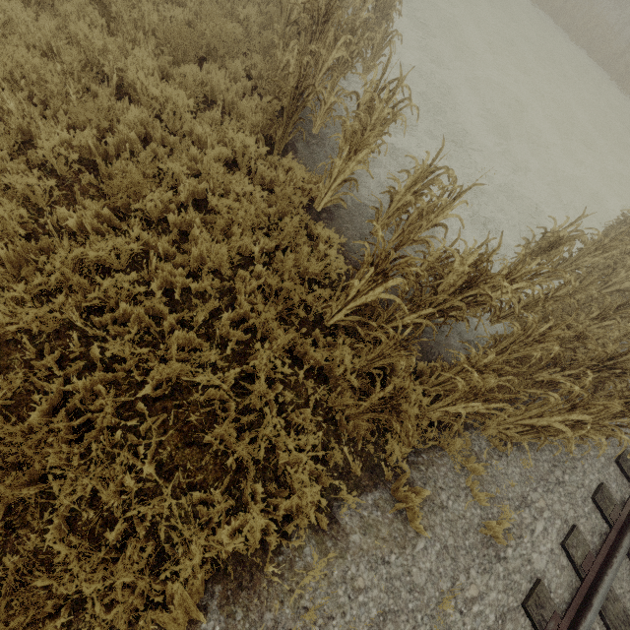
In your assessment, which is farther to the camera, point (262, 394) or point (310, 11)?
point (310, 11)

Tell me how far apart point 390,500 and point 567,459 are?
3.21 m

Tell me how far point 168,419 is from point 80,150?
388 cm

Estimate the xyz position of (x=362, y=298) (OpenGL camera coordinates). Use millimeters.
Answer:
(609, 207, -4020)

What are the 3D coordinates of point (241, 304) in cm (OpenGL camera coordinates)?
(-98, 14, -420)

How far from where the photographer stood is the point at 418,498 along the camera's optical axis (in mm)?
3430

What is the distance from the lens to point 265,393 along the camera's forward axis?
3.90m

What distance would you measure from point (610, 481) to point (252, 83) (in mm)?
9397

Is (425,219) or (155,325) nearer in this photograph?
(155,325)

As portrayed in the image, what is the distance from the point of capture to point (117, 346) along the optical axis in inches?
128

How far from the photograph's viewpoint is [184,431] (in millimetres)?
3545

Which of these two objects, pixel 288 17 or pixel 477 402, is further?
pixel 288 17

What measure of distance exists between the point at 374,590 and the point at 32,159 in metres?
6.44

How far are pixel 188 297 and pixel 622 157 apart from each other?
24364 millimetres

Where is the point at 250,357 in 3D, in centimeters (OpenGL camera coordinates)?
(-83, -55, -403)

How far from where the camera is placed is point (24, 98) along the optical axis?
167 inches

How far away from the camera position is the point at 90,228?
380 cm

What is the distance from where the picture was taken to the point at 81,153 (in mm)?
4340

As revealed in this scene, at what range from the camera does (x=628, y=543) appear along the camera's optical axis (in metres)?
4.16

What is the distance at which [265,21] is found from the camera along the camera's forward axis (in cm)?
714

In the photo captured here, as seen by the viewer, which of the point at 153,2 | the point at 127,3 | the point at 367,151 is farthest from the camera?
the point at 153,2

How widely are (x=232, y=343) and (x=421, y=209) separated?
3936 millimetres

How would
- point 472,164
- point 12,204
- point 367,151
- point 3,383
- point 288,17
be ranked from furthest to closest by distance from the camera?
point 472,164, point 288,17, point 367,151, point 12,204, point 3,383
